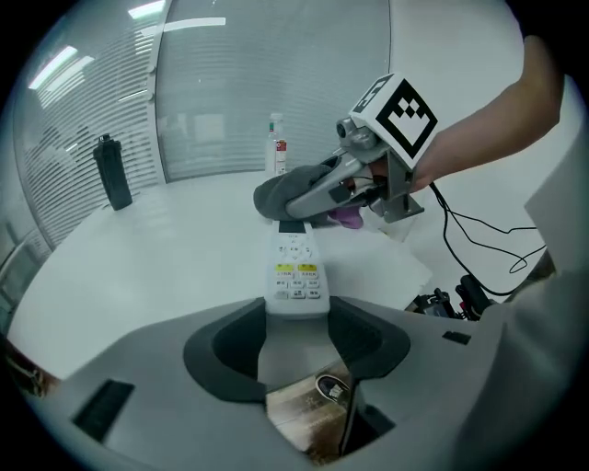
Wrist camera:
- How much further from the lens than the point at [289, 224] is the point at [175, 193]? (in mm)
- 142 millimetres.
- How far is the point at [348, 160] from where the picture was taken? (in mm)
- 140 millimetres.
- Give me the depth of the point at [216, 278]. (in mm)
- 128 millimetres.
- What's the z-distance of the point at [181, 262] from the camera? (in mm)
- 136 millimetres.
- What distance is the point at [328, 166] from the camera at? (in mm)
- 156 millimetres.
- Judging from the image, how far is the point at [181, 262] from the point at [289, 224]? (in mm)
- 142 millimetres.
